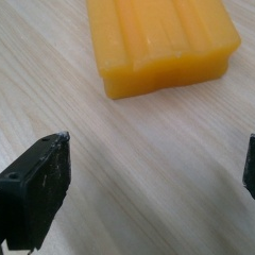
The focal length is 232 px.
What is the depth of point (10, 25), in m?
0.167
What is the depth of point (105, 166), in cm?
12.3
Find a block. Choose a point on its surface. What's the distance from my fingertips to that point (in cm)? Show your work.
Where the fingertips would meet: pixel (152, 141), depth ≈ 11.2 cm
Block: pixel (163, 42), depth ≈ 11.4 cm
Forward = object depth - fingertip depth = 11.4 - 11.2 = 0.2 cm
Right of the fingertips ≈ 0.5 cm
Down from the fingertips ≈ -4.8 cm
Distance = √(forward² + right² + down²) = √(0.2² + 0.5² + (-4.8)²) = 4.8 cm
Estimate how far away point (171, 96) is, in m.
0.137
